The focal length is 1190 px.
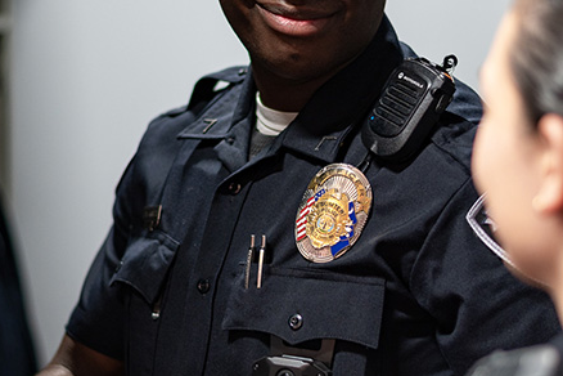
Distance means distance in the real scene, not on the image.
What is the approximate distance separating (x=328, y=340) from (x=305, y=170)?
20cm

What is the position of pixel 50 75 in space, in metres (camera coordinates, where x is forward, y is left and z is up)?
(2.75, 0.53, 0.26)

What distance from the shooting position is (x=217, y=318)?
1.34 meters

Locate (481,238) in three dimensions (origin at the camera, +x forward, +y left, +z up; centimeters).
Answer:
(122, -21, -5)

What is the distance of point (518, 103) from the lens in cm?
74

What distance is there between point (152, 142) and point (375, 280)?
422 mm

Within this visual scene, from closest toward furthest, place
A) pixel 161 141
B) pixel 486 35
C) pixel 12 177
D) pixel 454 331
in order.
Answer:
pixel 454 331
pixel 161 141
pixel 486 35
pixel 12 177

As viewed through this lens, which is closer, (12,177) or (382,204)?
(382,204)

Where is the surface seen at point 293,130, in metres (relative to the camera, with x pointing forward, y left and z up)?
(1.36, -0.01, 0.07)

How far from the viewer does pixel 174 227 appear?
55.7 inches

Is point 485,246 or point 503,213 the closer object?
point 503,213

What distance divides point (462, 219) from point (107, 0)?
61.6 inches

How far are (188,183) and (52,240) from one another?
1393mm

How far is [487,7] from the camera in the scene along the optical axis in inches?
83.7

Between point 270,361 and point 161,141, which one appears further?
point 161,141

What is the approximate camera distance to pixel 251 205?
1362 millimetres

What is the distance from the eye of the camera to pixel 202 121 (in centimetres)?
150

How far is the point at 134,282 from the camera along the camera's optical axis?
1405 millimetres

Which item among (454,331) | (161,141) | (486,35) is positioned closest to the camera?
(454,331)

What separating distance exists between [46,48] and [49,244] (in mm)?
451

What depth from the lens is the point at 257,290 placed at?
131cm

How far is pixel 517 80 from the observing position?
74 centimetres

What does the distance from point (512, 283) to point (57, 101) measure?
173 centimetres
